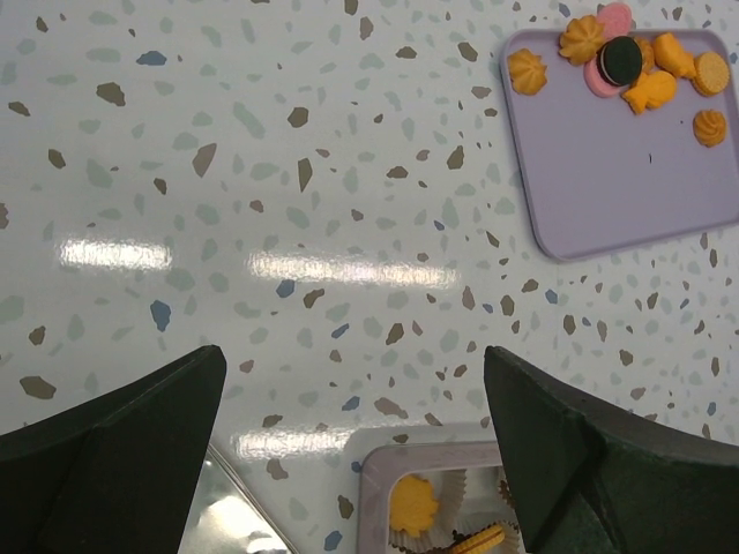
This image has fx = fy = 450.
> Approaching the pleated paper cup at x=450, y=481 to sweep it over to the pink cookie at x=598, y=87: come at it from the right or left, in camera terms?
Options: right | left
left
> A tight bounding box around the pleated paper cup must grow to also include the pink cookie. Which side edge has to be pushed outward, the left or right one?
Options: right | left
right
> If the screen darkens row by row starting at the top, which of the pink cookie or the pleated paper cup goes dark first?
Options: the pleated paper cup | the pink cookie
the pink cookie
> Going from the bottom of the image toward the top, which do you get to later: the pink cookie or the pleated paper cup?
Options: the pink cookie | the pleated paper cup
the pink cookie
